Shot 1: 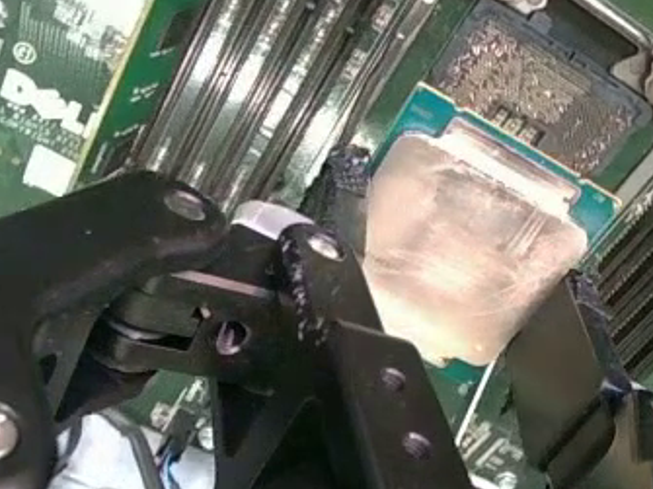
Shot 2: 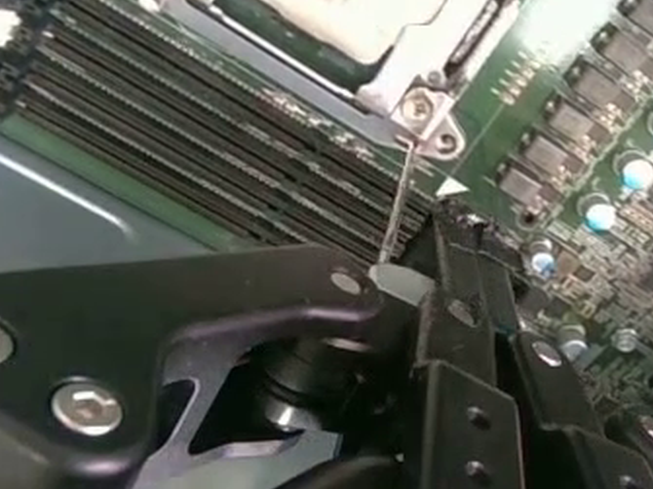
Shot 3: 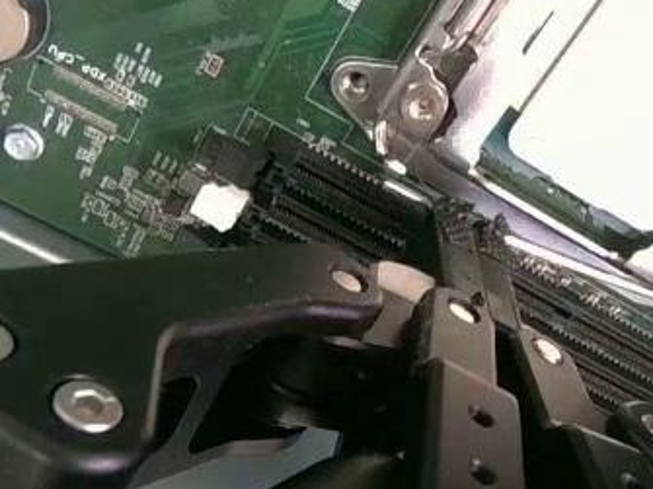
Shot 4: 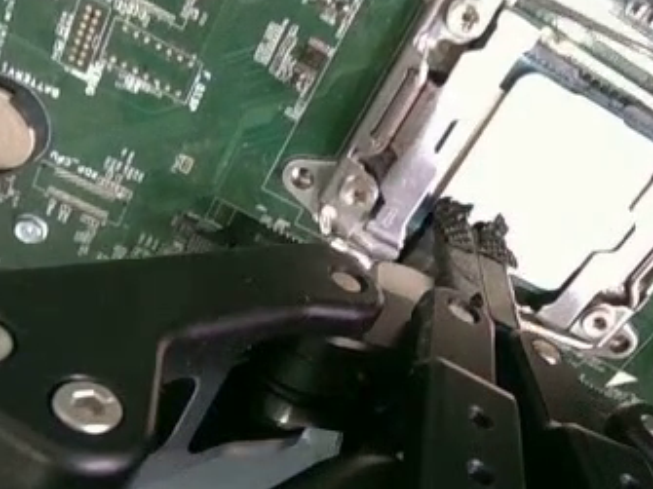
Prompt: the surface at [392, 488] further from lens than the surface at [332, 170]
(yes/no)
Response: no

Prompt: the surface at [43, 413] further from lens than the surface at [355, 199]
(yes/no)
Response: no

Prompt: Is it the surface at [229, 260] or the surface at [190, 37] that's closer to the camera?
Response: the surface at [229, 260]

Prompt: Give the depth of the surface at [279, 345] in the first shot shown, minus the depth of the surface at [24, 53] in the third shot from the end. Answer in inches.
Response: -3.5 inches

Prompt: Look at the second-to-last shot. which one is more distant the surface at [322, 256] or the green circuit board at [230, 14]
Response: the green circuit board at [230, 14]

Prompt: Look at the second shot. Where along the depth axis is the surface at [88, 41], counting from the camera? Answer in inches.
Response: about 7.8 inches

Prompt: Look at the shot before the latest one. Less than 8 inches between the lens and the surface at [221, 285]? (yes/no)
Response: yes

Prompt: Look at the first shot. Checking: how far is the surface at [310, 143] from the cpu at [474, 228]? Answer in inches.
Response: about 2.7 inches

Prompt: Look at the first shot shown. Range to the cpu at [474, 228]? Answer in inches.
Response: about 5.6 inches

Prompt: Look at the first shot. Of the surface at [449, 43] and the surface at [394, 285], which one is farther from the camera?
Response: the surface at [449, 43]

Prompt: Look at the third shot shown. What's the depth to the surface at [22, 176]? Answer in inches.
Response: about 6.7 inches

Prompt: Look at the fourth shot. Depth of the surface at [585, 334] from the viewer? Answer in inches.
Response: about 7.5 inches

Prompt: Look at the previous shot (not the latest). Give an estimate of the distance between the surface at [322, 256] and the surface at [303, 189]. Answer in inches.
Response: about 2.0 inches

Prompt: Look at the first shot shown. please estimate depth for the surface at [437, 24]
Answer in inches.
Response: about 7.1 inches

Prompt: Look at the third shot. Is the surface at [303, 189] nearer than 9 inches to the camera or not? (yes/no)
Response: yes

